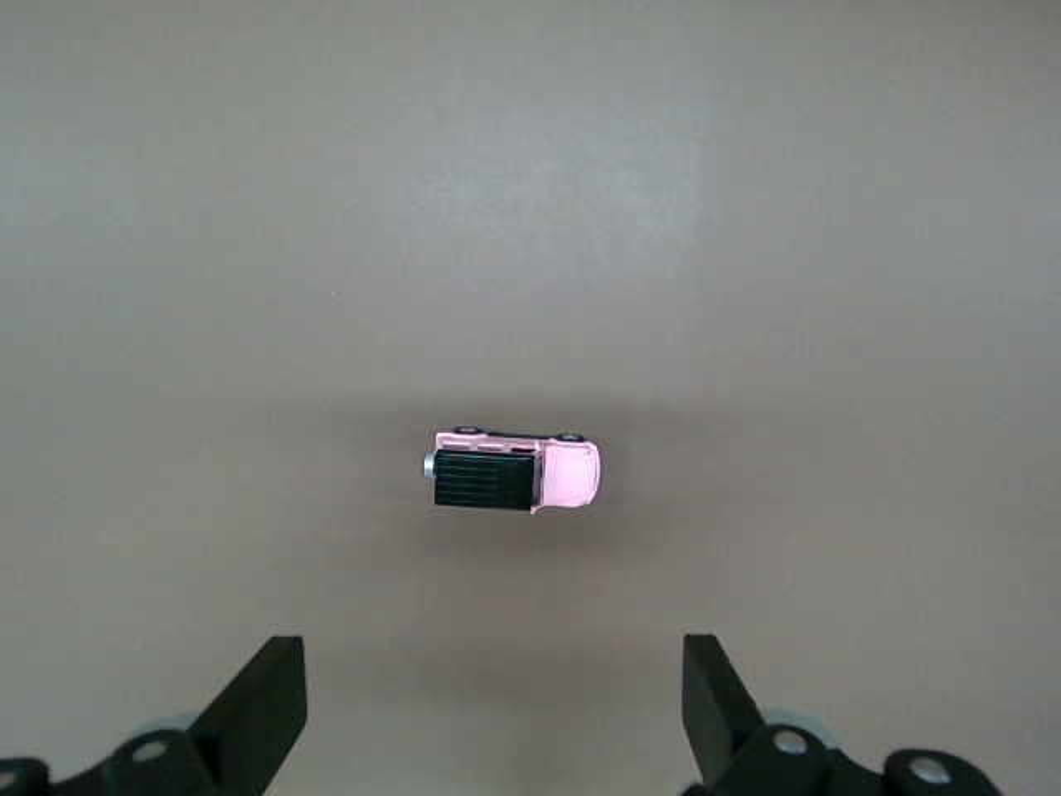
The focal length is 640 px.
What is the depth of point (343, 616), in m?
0.537
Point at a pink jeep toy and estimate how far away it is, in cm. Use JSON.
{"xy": [481, 468], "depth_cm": 45.4}
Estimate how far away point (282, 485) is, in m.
0.519
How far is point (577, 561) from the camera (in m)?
0.527
